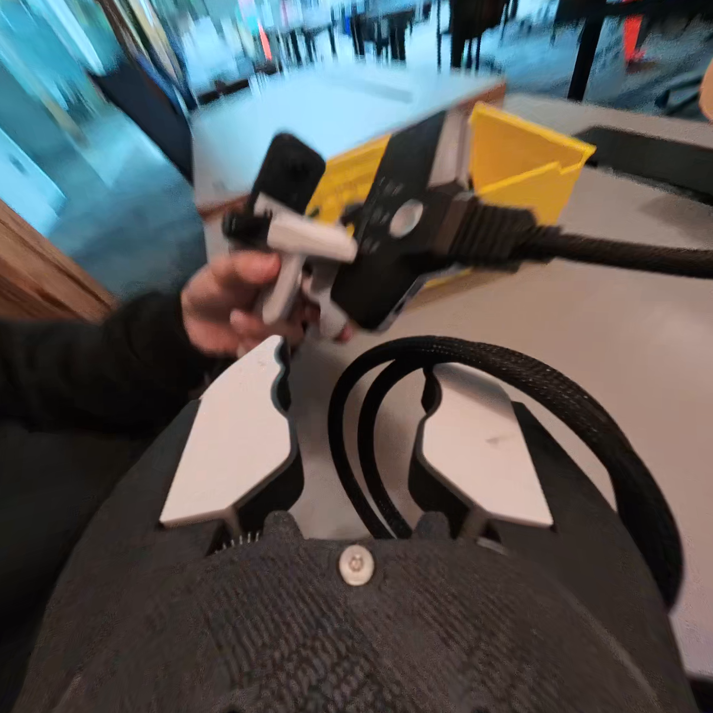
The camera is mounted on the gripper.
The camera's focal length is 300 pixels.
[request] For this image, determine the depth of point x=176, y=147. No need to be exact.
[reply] Somewhere near 100 cm.
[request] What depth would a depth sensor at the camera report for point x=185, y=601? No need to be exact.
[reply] About 5 cm.
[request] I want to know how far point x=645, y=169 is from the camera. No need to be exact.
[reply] Maybe 40 cm.
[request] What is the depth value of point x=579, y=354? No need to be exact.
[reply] The camera is 26 cm from point x=579, y=354.
